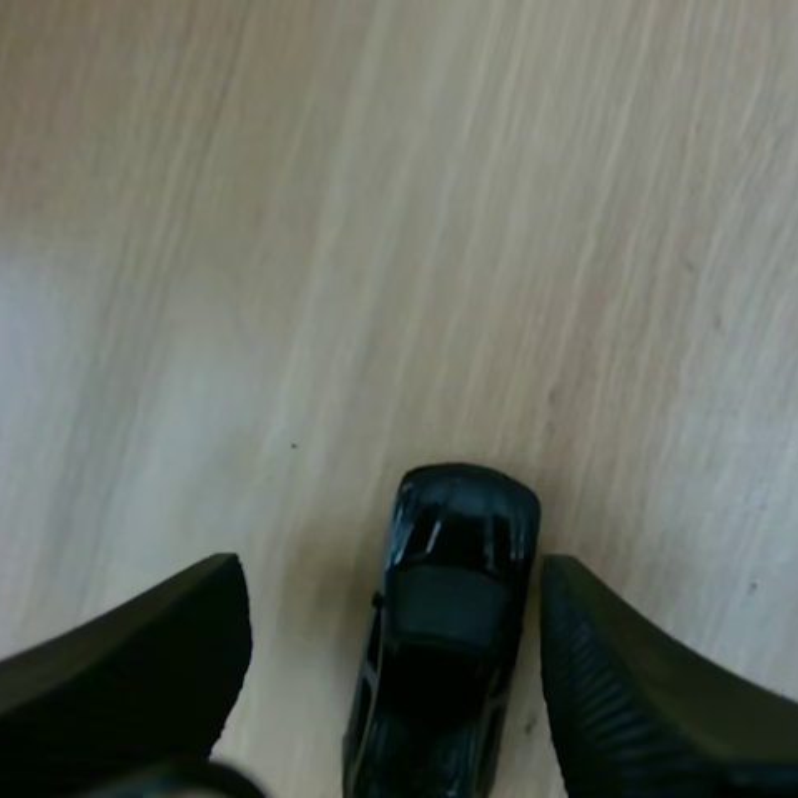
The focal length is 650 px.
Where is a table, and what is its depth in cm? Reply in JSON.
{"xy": [677, 250], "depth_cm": 13.1}
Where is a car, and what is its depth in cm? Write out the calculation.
Location: (446, 614)
Opposite edges: (371, 624), (518, 652)
Apparent size = sqrt((518 - 371)**2 + (652 - 624)**2) = 150 px
True size ~ 2.8 cm
Distance = focal length * true size / apparent size = 650 * 2.8 / 150 = 12.1 cm
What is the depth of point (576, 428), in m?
0.131
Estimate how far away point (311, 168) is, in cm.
13.5
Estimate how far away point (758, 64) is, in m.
0.131
